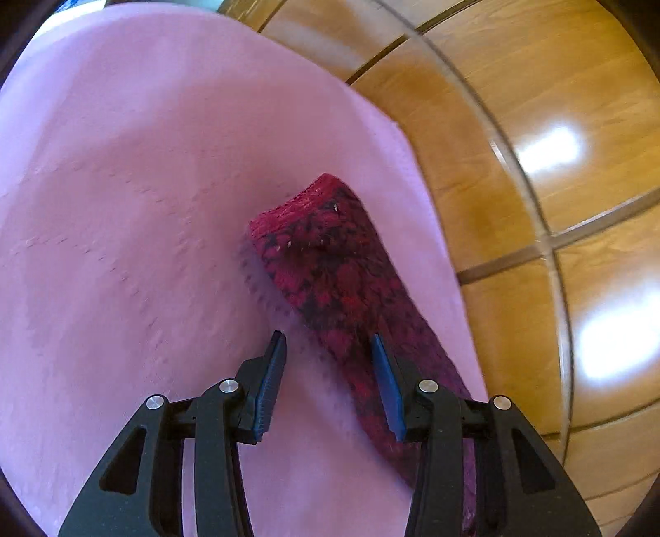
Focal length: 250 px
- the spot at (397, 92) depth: 13.0 inches
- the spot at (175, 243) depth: 4.1 inches
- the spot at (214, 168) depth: 5.1 inches
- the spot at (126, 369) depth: 2.9 inches
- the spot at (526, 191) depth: 10.2 inches
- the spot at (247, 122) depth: 6.1 inches
